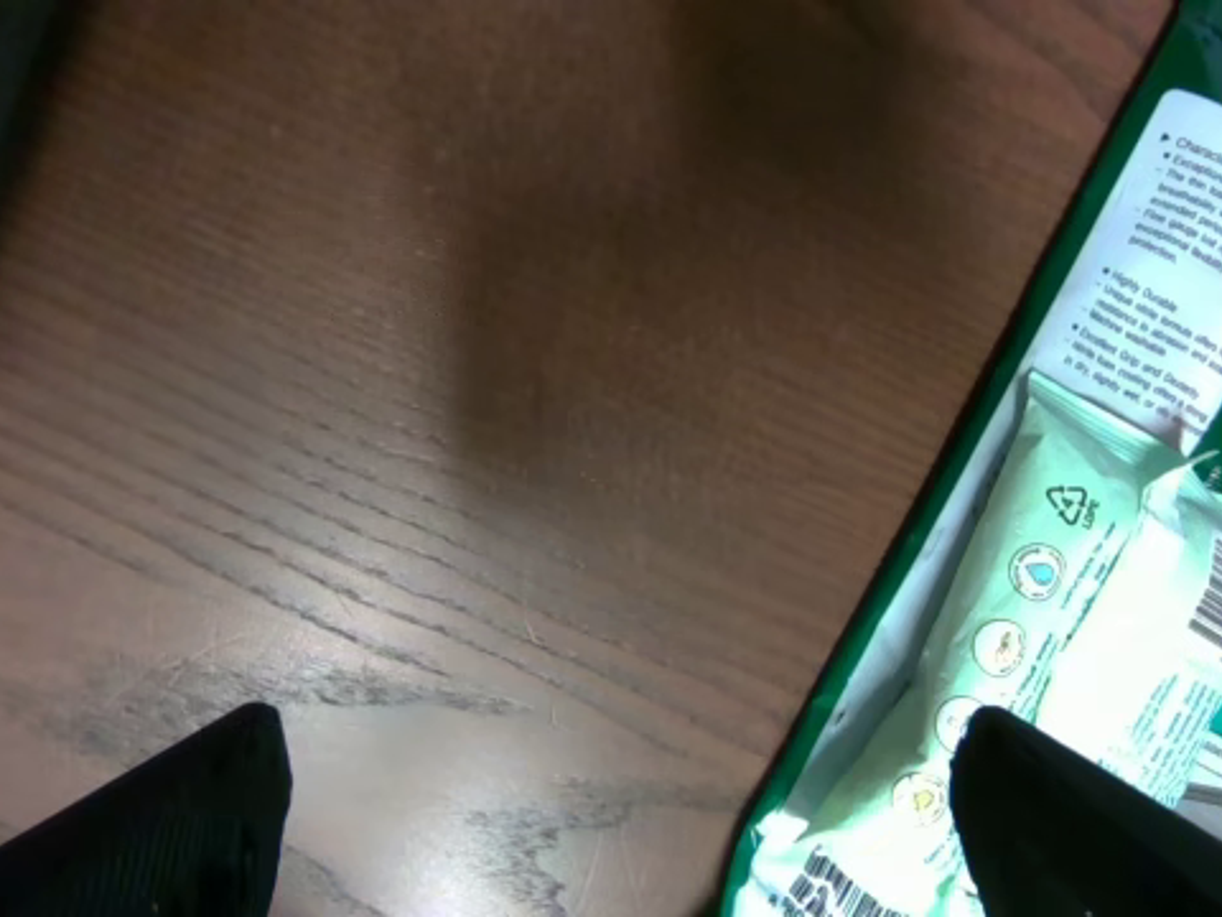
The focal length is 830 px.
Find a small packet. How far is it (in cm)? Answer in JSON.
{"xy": [1126, 582], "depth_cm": 18.6}
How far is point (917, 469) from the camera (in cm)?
21.0
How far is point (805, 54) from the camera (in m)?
0.195
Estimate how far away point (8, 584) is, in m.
0.190
